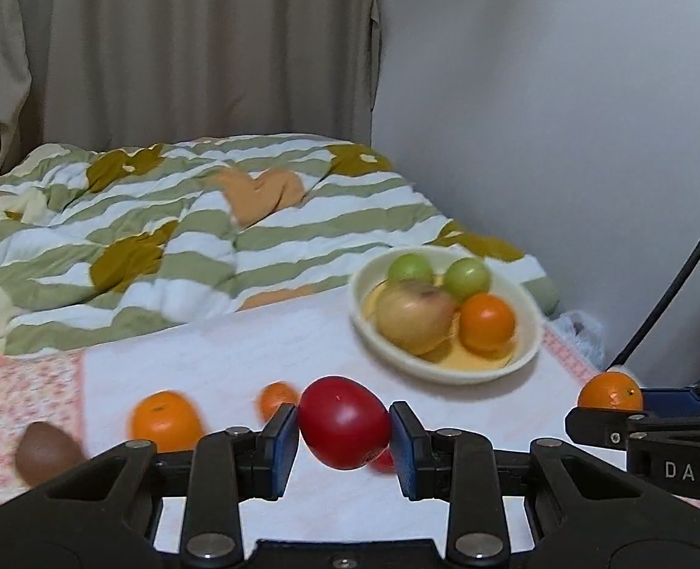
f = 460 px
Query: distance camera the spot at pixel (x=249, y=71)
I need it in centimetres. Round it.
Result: approximately 134 cm
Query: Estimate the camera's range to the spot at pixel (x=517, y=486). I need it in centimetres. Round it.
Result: approximately 10 cm
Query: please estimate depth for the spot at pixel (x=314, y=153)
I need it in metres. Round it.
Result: approximately 1.20 m
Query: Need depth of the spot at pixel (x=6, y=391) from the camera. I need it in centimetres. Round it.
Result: approximately 32 cm
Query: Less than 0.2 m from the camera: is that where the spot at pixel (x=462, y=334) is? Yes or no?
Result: no
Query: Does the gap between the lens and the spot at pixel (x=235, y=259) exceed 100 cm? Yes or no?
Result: no
